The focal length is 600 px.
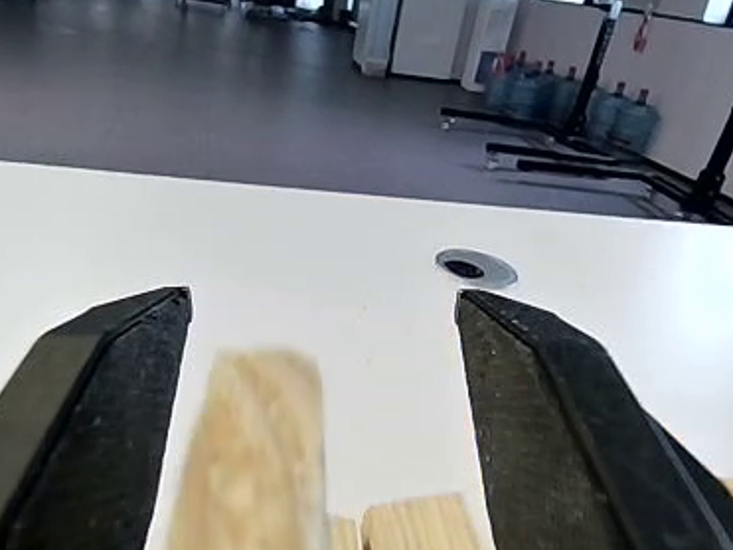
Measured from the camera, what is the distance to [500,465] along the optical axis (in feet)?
0.273

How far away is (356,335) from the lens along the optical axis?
12.65 inches

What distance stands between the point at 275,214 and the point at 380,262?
3.77 inches

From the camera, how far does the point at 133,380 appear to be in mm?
77

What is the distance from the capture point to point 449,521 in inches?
7.74

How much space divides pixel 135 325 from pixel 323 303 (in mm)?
264

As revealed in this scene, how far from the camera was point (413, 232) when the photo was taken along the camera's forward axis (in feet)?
1.505

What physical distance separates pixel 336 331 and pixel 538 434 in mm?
251

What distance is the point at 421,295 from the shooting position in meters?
0.374

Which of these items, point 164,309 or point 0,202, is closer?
point 164,309

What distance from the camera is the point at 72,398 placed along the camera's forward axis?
63 mm

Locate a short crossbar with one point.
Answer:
(242,509)

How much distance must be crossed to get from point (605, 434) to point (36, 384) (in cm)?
6.1

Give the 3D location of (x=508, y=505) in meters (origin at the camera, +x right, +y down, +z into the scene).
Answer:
(0.018, 0.030, 0.080)

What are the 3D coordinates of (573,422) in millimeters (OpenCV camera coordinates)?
(22, 15, 65)

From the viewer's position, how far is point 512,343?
8.0cm
